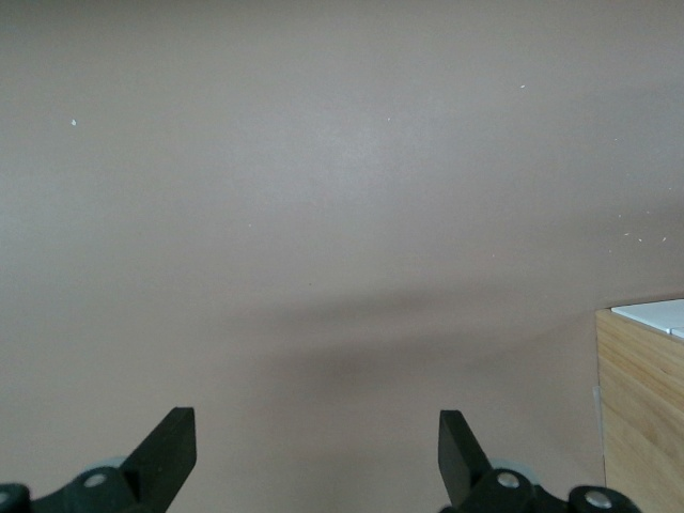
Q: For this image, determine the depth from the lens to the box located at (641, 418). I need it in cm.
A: 47.1cm.
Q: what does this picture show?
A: two black gripper fingers over a plain greyish-beige surface with a few tiny white specks, and a light wooden box-like object with a white top at the right edge.
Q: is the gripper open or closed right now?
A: it's open
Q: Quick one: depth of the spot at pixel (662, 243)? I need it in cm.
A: 51.5cm.
